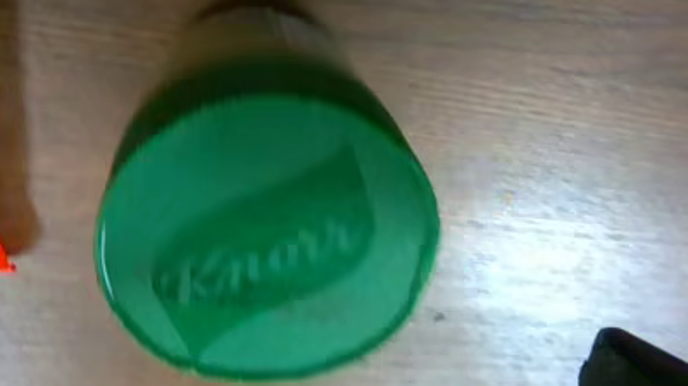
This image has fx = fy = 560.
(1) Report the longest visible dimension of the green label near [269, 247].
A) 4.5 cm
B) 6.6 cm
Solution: A) 4.5 cm
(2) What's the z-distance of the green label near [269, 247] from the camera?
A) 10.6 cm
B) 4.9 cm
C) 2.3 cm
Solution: A) 10.6 cm
